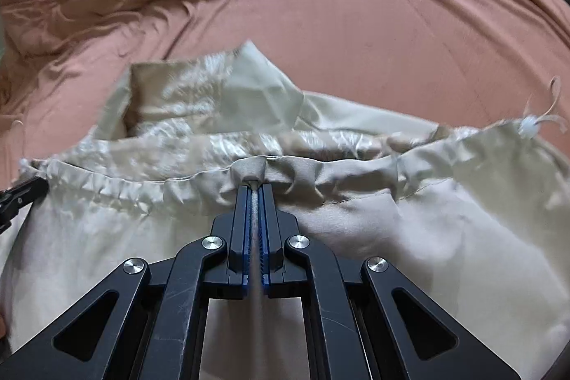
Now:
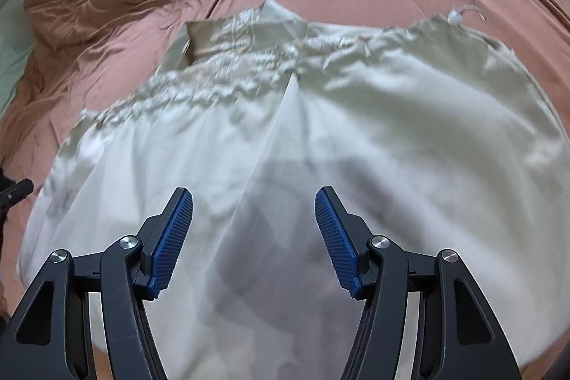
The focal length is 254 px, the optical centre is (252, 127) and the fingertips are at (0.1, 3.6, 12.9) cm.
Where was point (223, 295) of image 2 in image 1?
out of view
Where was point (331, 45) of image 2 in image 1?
[340, 149]
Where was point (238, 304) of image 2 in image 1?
out of view
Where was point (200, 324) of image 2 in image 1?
out of view
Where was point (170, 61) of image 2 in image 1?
[105, 121]
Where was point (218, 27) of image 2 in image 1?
[174, 75]
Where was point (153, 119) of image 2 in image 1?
[78, 213]
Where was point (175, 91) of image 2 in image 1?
[102, 178]
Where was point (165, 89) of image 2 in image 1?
[93, 168]
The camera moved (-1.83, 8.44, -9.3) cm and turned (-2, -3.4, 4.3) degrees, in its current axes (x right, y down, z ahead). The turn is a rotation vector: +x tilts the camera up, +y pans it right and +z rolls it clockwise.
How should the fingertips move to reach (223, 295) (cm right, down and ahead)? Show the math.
Match in image 1: out of view, so can't triangulate
Depth ≈ 14.8 cm
Right of the camera ≈ -2.0 cm
Down from the camera ≈ 11.7 cm
From the fingertips = (right, down, depth) - fingertips = (-2.0, 11.7, 14.8) - (0.1, 3.6, 12.9) = (-2.1, 8.1, 1.9) cm
Between the fingers? no
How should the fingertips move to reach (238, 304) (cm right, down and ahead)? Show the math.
Match in image 1: out of view, so can't triangulate
Depth ≈ 14.2 cm
Right of the camera ≈ -0.9 cm
Down from the camera ≈ 12.0 cm
From the fingertips = (right, down, depth) - fingertips = (-0.9, 12.0, 14.2) - (0.1, 3.6, 12.9) = (-1.0, 8.4, 1.3) cm
Between the fingers? no
